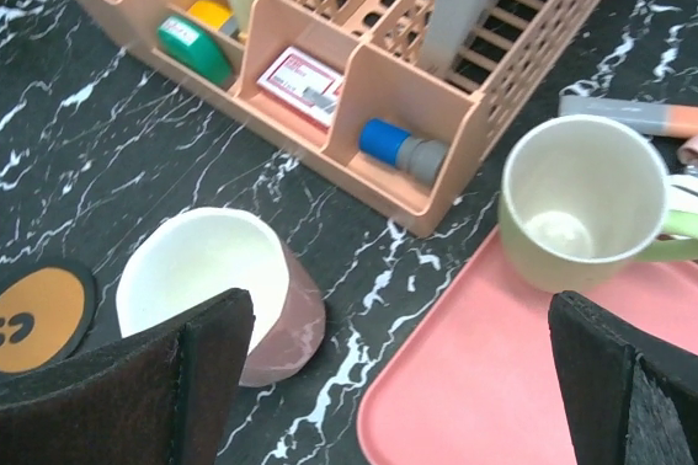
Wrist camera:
Increasing the gripper's distance from the orange marked coaster @ (38, 309) requires a lateral move to the right.
To align with the gripper, the pink tray @ (462, 417) must be shifted in the image frame to the left.
Sliding the orange marked coaster @ (38, 309) over to the pink tray @ (462, 417) would move it in the image in this vertical direction: down.
